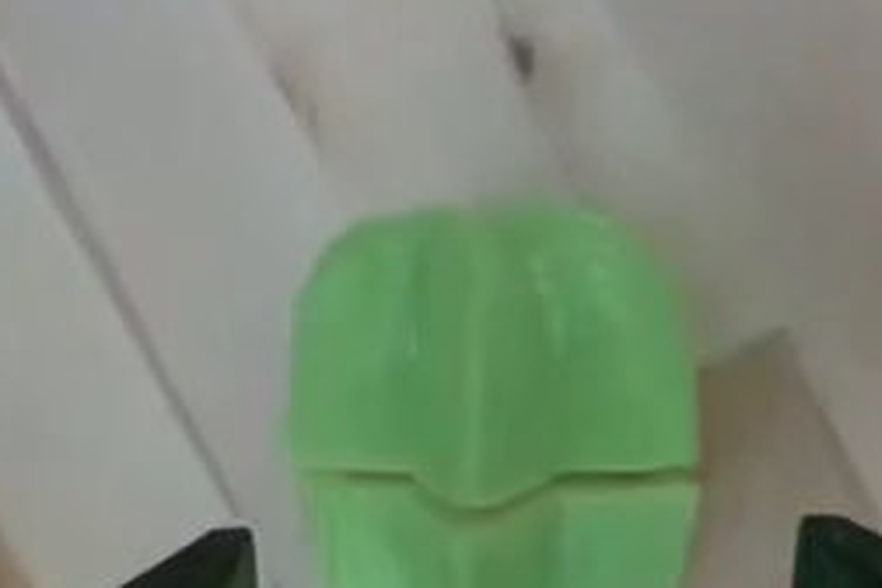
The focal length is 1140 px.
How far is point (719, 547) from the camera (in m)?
0.163
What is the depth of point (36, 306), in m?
0.192
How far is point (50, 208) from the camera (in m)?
0.187
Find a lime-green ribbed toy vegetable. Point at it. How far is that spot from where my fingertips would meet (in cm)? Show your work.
Where the fingertips would meet: pixel (519, 574), depth ≈ 11.0 cm
Lime-green ribbed toy vegetable: pixel (491, 421), depth ≈ 13.4 cm
Forward = object depth - fingertip depth = 13.4 - 11.0 = 2.4 cm
Right of the fingertips ≈ -0.1 cm
Down from the fingertips ≈ -1.4 cm
Straight-line distance = √(forward² + right² + down²) = √(2.4² + (-0.1)² + (-1.4)²) = 2.8 cm
